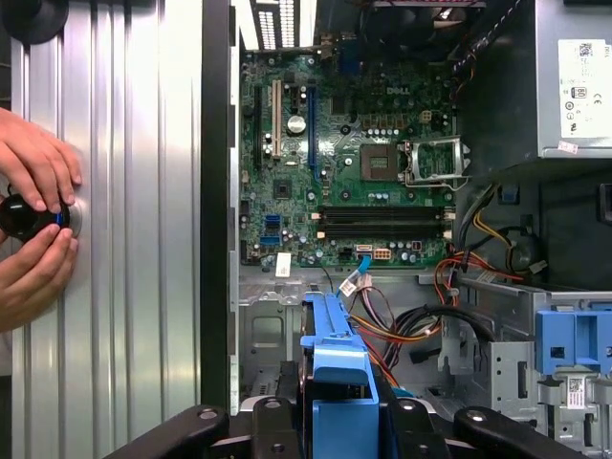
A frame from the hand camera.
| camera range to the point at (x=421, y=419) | 10.5 cm |
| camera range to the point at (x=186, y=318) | 44.0 cm |
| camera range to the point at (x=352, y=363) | 12.5 cm |
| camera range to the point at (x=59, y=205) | 41.4 cm |
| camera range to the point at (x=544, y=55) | 29.4 cm |
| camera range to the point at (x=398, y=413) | 10.7 cm |
